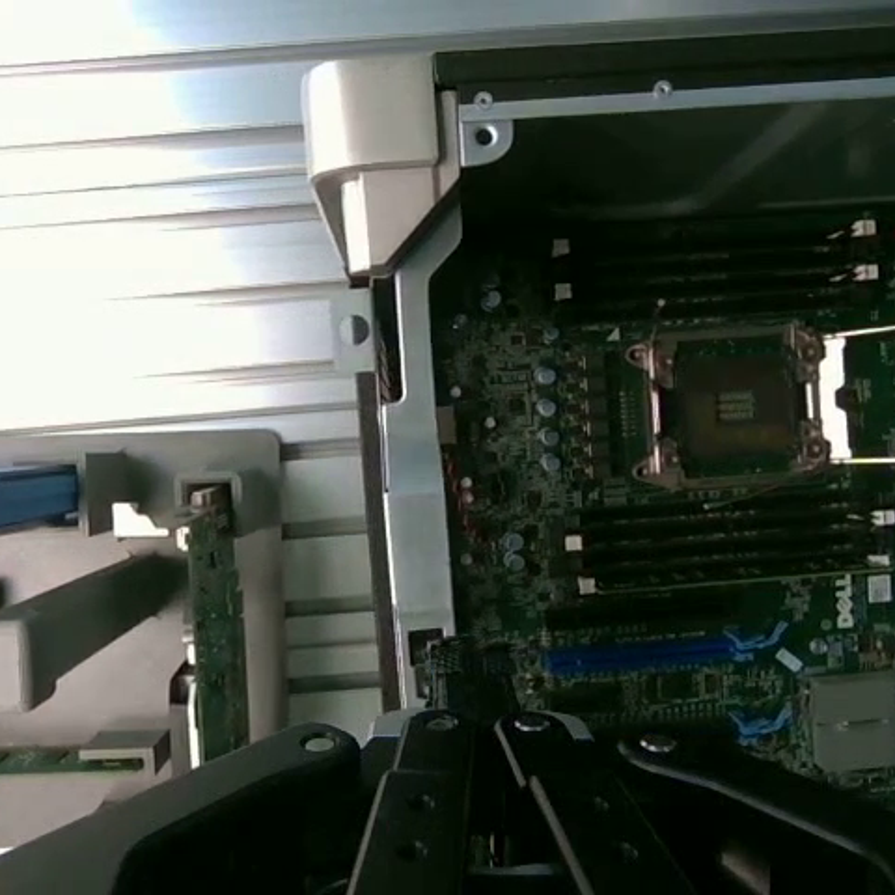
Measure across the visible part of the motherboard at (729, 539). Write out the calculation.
True size ≈ 24.7 cm
Edges: (729, 220), (729, 731)
Size in pixels = 731 − 220 = 511 px
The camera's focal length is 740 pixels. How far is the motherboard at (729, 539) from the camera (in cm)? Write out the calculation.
Depth = focal length × true size / size in pixels = 740 × 24.7 / 511 = 35.8 cm
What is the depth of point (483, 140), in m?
0.203
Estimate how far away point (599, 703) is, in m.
0.356
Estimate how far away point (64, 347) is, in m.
0.367
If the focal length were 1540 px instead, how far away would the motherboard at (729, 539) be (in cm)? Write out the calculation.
Depth = focal length × true size / size in pixels = 1540 × 24.7 / 511 = 74.4 cm
